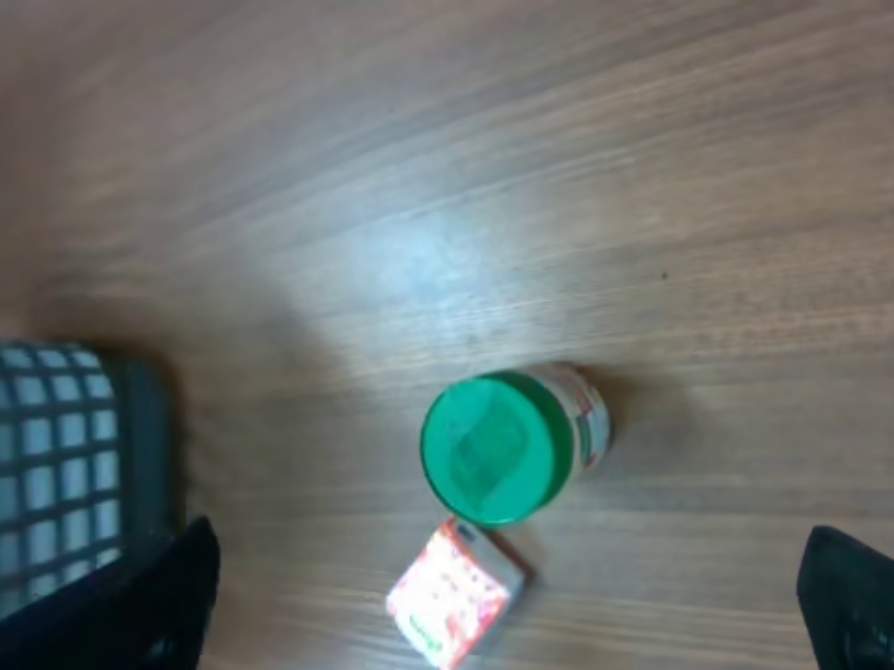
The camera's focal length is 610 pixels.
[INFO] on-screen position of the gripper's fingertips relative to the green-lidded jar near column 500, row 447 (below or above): below
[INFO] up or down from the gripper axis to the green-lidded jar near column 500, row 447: down
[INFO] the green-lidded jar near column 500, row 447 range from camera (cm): 26.1
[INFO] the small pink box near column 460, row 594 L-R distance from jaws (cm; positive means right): -2.8
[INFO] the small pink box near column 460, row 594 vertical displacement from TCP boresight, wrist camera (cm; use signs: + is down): 20.4
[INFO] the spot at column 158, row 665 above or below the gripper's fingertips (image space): below
